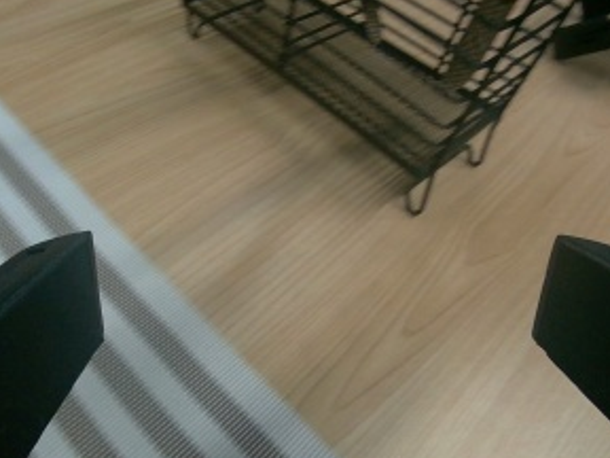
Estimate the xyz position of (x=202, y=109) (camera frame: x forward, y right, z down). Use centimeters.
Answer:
(28.4, -6.4, -7.4)

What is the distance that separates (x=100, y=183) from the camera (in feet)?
0.784

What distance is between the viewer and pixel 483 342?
22.4 cm

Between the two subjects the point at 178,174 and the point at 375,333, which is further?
the point at 178,174

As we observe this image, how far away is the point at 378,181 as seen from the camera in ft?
0.895

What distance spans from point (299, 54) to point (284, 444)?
10.14 inches

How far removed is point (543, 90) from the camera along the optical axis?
35.4 centimetres

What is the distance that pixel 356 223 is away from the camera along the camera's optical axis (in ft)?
0.828

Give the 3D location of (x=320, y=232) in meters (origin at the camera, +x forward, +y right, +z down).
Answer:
(0.245, 0.008, 0.002)

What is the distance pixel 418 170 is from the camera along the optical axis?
0.237 meters

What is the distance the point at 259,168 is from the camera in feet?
0.865

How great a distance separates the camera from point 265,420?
0.186 metres

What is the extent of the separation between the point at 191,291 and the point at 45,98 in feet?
0.523

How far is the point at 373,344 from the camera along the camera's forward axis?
0.214 metres

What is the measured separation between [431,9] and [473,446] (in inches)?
13.59

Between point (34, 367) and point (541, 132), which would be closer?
point (34, 367)

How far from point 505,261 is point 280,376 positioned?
0.139 metres

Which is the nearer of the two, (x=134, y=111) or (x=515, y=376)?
(x=515, y=376)

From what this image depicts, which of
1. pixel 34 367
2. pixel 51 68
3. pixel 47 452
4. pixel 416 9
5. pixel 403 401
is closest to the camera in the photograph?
pixel 34 367

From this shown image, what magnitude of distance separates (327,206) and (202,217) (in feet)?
0.225

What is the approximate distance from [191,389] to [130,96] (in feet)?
0.611

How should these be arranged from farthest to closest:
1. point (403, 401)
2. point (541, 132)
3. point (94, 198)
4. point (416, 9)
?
point (416, 9) → point (541, 132) → point (94, 198) → point (403, 401)

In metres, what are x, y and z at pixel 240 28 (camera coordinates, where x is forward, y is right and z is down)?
(0.339, -0.048, -0.148)
